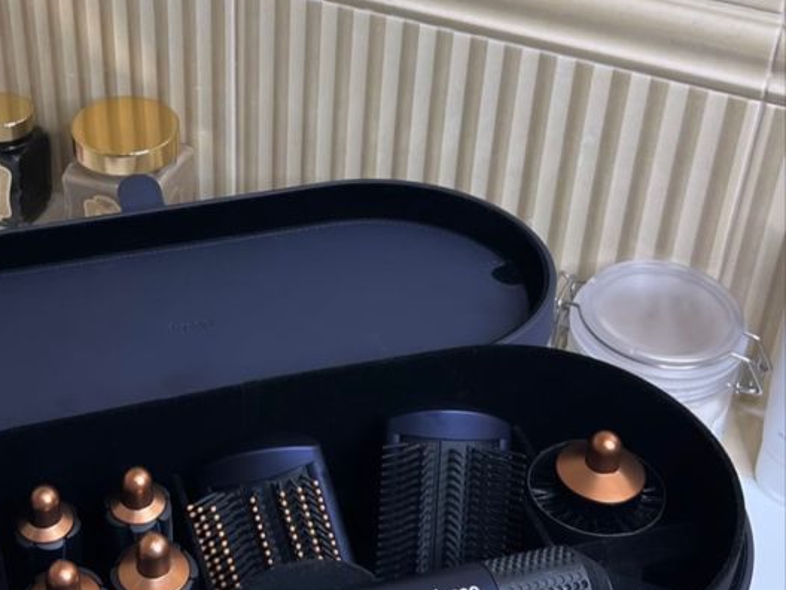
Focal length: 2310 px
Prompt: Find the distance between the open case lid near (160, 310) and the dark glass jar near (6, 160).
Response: ~9.0 inches

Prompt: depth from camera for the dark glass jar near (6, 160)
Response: ~51.2 inches

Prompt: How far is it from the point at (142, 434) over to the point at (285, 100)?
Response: ~11.8 inches

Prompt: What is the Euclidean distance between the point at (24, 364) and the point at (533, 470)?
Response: ~9.7 inches

